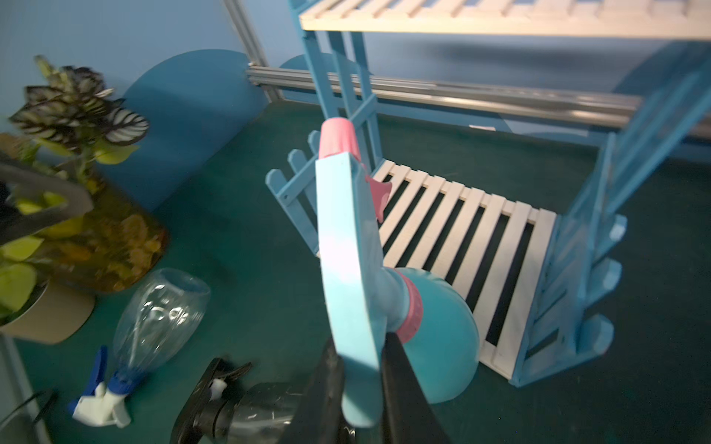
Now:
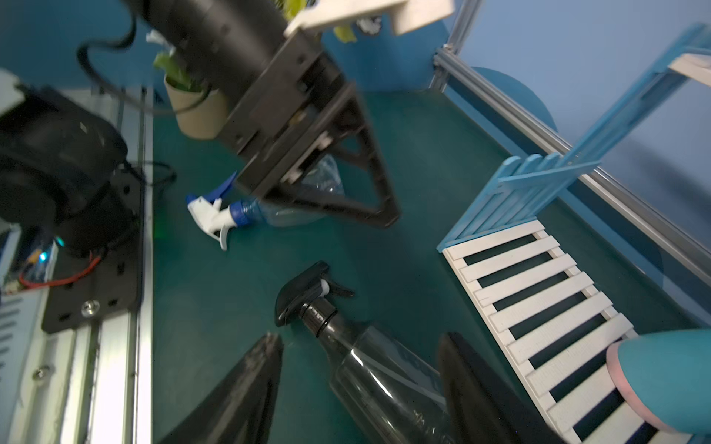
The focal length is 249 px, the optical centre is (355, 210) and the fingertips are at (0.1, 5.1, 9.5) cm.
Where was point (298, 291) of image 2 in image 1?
[186, 416]
